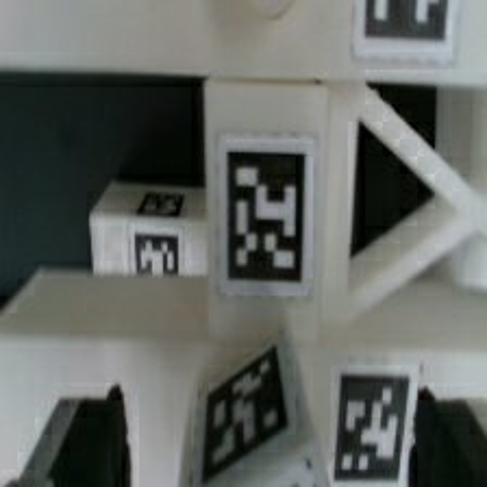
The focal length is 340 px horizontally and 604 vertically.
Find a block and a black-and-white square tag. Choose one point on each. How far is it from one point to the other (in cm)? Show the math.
Block: at (253, 429), depth ~ 7.6 cm
Black-and-white square tag: at (266, 183), depth ~ 8.9 cm
Difference across the image ~ 3.2 cm
Depth difference = 8.9 - 7.6 = 1.3 cm
Total distance = sqrt(difference across the image**2 + depth difference**2) = sqrt(3.2**2 + 1.3**2) = 3.5 cm
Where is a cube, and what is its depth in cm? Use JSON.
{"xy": [375, 403], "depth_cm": 9.9}
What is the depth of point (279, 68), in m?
0.08
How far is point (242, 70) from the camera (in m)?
0.08
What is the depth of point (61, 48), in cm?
8.2
